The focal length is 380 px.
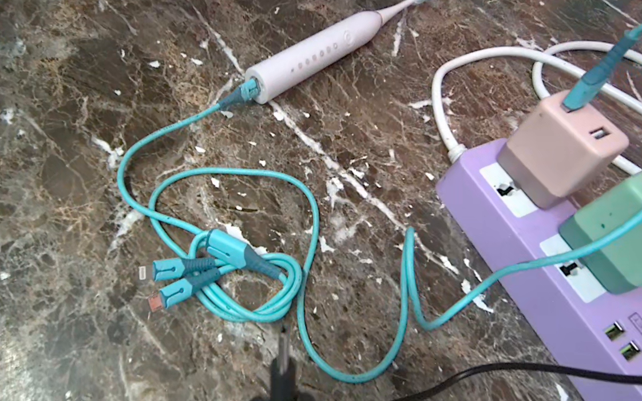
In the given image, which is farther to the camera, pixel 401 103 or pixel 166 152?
pixel 401 103

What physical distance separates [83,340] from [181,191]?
3.46 inches

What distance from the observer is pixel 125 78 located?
253mm

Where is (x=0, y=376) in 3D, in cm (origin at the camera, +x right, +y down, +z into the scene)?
(-14.1, 7.2, 15.4)

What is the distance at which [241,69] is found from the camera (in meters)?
0.282

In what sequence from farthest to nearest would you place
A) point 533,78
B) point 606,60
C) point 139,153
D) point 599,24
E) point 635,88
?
point 599,24 → point 635,88 → point 533,78 → point 139,153 → point 606,60

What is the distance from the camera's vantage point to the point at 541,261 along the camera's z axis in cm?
18.4

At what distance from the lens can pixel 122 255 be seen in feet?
0.633

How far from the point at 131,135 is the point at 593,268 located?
0.269 meters

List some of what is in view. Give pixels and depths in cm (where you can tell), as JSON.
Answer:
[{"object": "teal cable", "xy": [314, 235]}, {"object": "pink adapter", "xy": [559, 150], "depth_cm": 21.1}, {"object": "black cable", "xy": [539, 368]}]

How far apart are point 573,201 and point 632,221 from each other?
0.129 metres

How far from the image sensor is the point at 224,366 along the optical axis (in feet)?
0.590

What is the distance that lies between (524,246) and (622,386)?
2.74 inches

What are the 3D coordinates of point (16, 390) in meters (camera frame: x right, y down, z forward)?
(-0.133, 0.077, 0.153)

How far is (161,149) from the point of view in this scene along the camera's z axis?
0.758ft

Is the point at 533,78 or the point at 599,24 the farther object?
the point at 599,24

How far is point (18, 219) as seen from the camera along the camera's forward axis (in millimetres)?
188

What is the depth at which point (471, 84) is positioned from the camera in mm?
331
